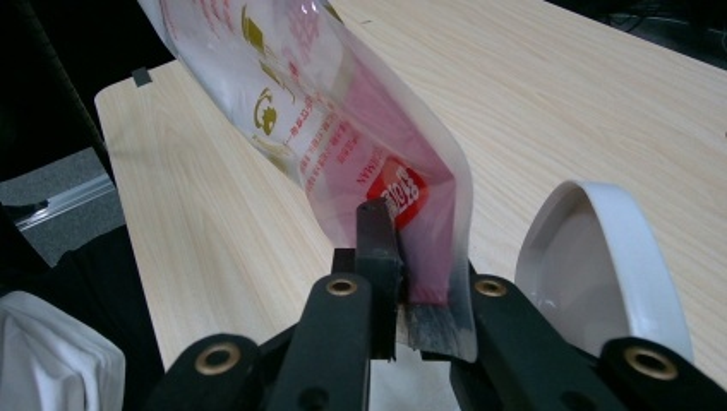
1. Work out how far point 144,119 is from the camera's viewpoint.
Roughly 45.2 cm from the viewpoint.
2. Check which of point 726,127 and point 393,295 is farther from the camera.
Point 726,127, by depth.
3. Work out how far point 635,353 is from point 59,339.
roughly 39.4 cm
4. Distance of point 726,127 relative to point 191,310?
About 50.0 cm.
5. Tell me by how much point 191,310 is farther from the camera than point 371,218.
Roughly 19.1 cm.
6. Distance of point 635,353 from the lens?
That's 5.8 cm.
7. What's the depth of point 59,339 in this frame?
30.6 cm.
